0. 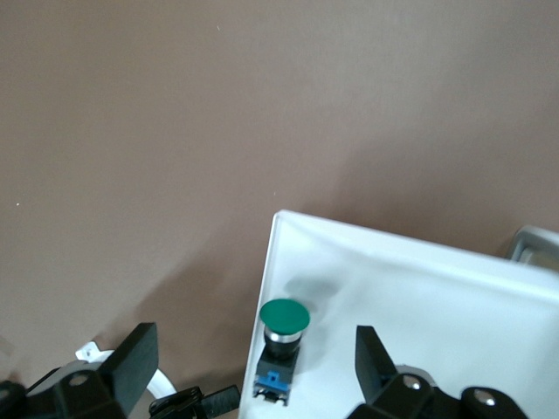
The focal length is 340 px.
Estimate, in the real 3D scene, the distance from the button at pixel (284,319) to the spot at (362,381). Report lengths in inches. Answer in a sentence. distance from the button at pixel (284,319) to the spot at (362,381) is roughly 5.1 in
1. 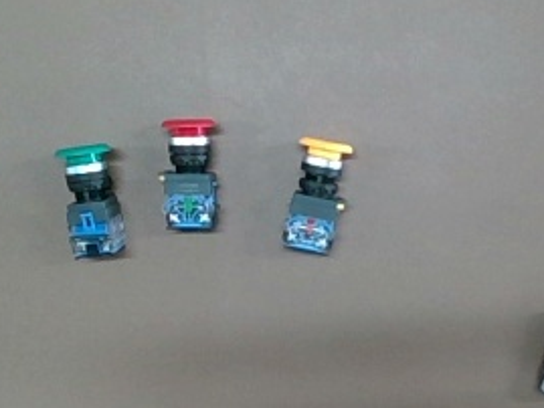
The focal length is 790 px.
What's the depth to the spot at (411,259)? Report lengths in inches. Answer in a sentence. Looking through the camera, the spot at (411,259) is about 22.6 in away.
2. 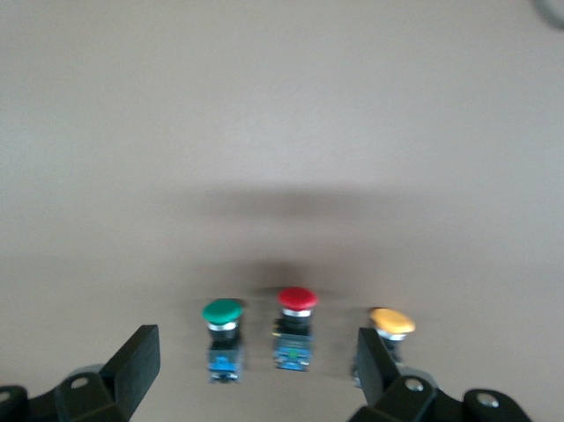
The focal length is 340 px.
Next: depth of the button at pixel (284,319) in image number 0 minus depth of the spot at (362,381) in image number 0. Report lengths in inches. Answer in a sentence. Relative to the camera, the button at pixel (284,319) in image number 0 is deeper than the spot at (362,381) in image number 0 by 5.0 in.
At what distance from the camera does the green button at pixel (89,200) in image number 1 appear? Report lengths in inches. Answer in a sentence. The photo places the green button at pixel (89,200) in image number 1 at a depth of 22.1 in.
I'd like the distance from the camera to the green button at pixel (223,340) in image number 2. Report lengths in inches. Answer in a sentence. The green button at pixel (223,340) in image number 2 appears at a camera distance of 13.4 in.
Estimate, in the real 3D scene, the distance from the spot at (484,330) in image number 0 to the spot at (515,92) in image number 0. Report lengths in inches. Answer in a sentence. The estimated distance from the spot at (515,92) in image number 0 to the spot at (484,330) in image number 0 is 7.7 in.
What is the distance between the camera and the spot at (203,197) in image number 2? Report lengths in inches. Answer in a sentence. Seen from the camera, the spot at (203,197) in image number 2 lies at a depth of 13.8 in.
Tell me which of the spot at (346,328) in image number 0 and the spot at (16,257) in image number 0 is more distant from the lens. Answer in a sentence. In terms of distance to the camera, between the spot at (346,328) in image number 0 and the spot at (16,257) in image number 0 the larger belongs to the spot at (16,257) in image number 0.
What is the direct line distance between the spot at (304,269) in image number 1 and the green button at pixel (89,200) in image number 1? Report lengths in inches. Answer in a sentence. The segment joining the spot at (304,269) in image number 1 and the green button at pixel (89,200) in image number 1 has a length of 6.3 in.
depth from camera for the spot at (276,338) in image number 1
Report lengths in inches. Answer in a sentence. The camera is separated from the spot at (276,338) in image number 1 by 23.1 in.
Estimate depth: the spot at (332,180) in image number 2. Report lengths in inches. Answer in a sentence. The camera sees the spot at (332,180) in image number 2 at a depth of 13.5 in.
